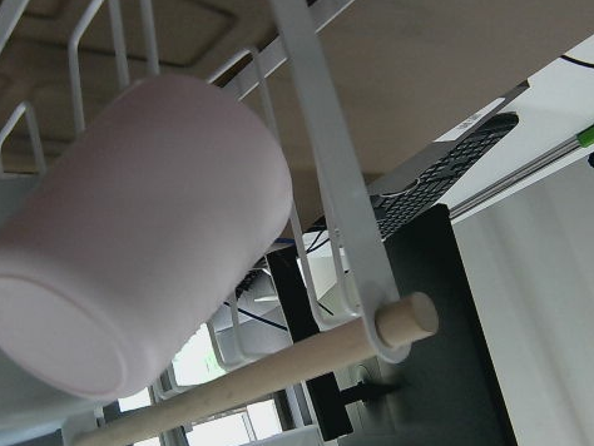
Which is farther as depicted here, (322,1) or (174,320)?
(322,1)

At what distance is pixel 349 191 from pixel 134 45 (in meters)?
0.151

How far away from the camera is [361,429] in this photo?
821mm

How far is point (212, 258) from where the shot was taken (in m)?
0.165

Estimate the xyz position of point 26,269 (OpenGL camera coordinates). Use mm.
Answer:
(-65, -11, -139)

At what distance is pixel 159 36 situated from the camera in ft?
0.919

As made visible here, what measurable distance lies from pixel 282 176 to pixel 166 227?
0.051m

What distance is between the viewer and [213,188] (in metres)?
0.168

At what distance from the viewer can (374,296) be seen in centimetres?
17.9

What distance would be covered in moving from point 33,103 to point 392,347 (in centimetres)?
23.0

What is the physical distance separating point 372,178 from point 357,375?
1.172 feet

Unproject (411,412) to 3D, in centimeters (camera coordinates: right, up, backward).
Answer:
(13.3, -22.1, -66.5)

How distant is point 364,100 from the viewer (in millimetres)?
406

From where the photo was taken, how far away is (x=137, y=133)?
170mm

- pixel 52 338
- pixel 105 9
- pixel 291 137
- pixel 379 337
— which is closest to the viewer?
pixel 52 338

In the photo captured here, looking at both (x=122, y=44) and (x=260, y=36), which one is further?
(x=260, y=36)

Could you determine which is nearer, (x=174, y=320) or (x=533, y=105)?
(x=174, y=320)

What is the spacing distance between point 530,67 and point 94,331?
1.275 feet

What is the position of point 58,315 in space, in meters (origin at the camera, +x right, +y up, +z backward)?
(-0.059, -0.023, -0.143)

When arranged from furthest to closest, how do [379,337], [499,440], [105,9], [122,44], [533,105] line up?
[533,105] → [499,440] → [105,9] → [122,44] → [379,337]

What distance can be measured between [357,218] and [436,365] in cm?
46.0

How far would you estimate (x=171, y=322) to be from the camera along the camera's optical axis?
0.501ft

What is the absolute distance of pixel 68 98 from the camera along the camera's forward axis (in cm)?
30.6
